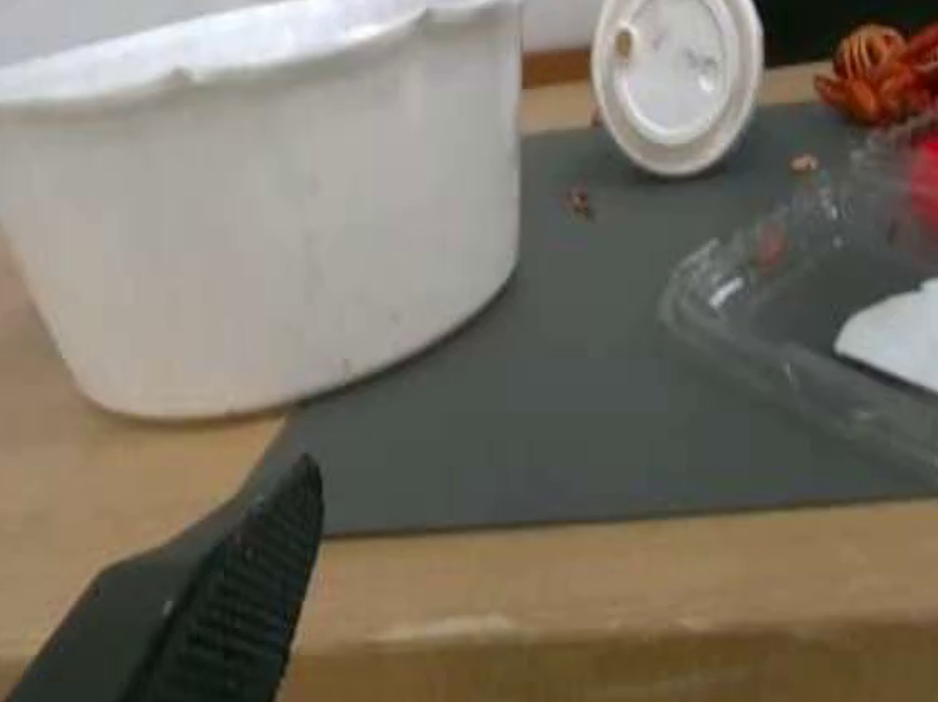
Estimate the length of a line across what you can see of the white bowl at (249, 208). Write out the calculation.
Actual size ~ 17.7 cm
Opposite edges: (17, 263), (519, 145)
Size in the image = sqrt((519 - 17)**2 + (263 - 145)**2) = 516 px
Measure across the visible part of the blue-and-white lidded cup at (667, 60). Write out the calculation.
Actual size ~ 8.8 cm
Opposite edges: (590, 60), (763, 60)
Size in the image = 763 - 590 = 173 px
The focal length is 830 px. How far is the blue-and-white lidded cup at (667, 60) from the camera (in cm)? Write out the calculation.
Depth = focal length * actual size / size in the image = 830 * 8.8 / 173 = 42.2 cm
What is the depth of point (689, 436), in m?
0.236
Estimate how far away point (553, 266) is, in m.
0.359
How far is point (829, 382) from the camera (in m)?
0.238
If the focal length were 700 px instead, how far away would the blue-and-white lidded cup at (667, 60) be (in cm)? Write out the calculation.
Depth = focal length * actual size / size in the image = 700 * 8.8 / 173 = 35.6 cm
